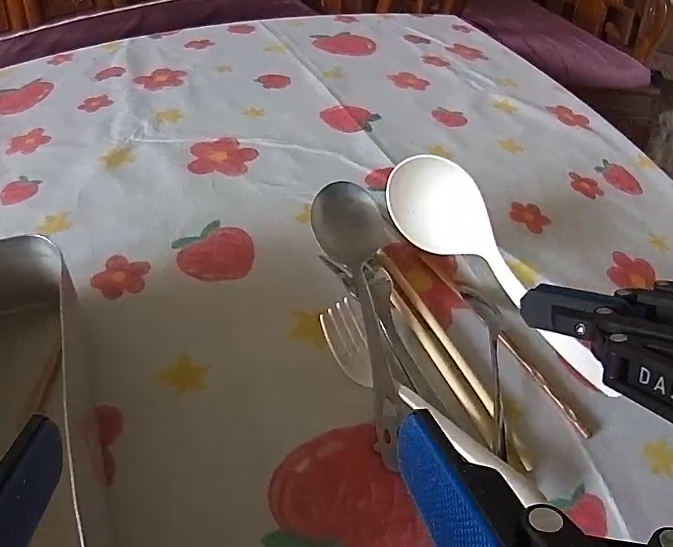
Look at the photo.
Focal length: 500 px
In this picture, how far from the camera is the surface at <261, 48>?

The surface at <261, 48> lies at roughly 53.6 centimeters from the camera.

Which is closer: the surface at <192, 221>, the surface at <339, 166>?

Looking at the surface at <192, 221> and the surface at <339, 166>, what sits nearer the lens is the surface at <192, 221>.

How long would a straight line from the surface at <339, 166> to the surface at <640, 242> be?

A straight line from the surface at <339, 166> to the surface at <640, 242> would be 25.8 centimeters long.

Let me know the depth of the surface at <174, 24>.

The surface at <174, 24> sits 88.7 centimeters from the camera.

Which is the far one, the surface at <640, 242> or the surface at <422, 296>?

Between the surface at <640, 242> and the surface at <422, 296>, the object deeper in the scene is the surface at <640, 242>.

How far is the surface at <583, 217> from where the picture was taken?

In this image, the depth of the surface at <583, 217> is roughly 37.2 centimeters.

